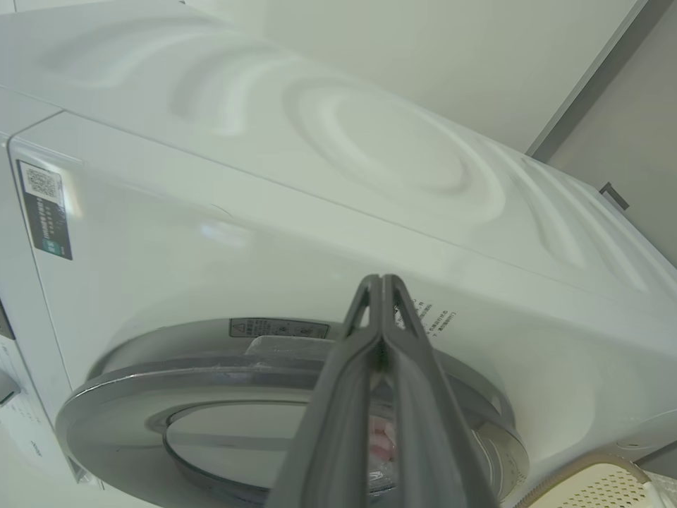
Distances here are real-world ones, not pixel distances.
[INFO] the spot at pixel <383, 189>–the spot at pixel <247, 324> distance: 0.153 m.
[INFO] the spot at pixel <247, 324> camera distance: 0.262 m.
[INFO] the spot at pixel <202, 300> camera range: 0.253 m.
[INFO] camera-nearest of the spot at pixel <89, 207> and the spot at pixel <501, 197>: The spot at pixel <89, 207>.
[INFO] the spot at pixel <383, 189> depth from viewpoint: 0.292 m.
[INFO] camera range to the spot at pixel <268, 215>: 0.216 m.
